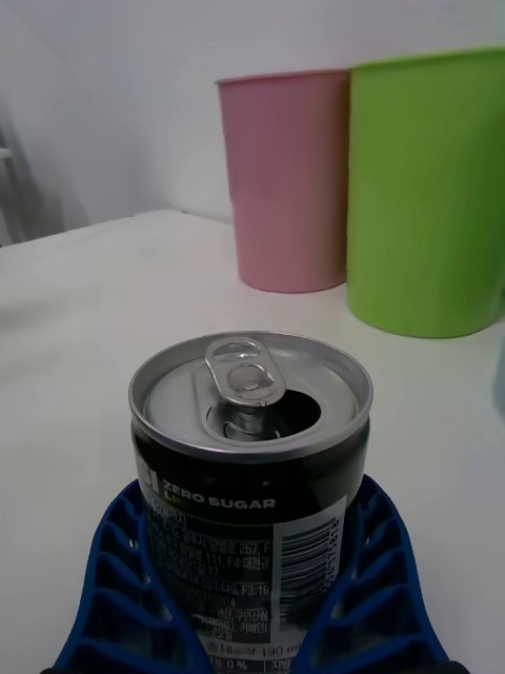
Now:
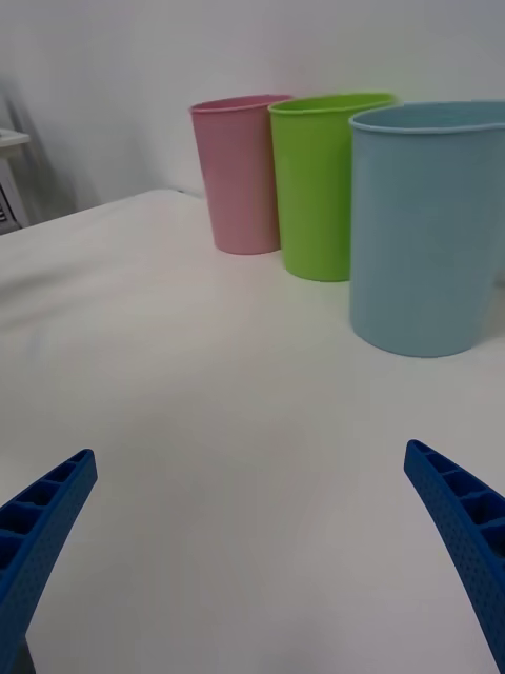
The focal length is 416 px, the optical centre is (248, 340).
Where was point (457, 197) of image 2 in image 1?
out of view
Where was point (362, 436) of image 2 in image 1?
out of view
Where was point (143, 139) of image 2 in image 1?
[142, 149]
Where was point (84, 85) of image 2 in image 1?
[75, 90]
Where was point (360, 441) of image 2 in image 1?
out of view
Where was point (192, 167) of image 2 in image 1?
[202, 182]
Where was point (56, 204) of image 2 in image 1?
[41, 229]
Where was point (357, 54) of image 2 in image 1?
out of view
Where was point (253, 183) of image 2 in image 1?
[307, 190]
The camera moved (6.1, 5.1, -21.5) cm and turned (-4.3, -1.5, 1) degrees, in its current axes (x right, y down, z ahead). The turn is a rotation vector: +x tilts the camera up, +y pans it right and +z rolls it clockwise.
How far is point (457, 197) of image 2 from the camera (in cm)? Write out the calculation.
In image 1: out of view, so can't triangulate
Estimated depth ≈ 33.4 cm
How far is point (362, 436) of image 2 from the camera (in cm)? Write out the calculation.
In image 1: out of view, so can't triangulate
Estimated depth ≈ 35.6 cm
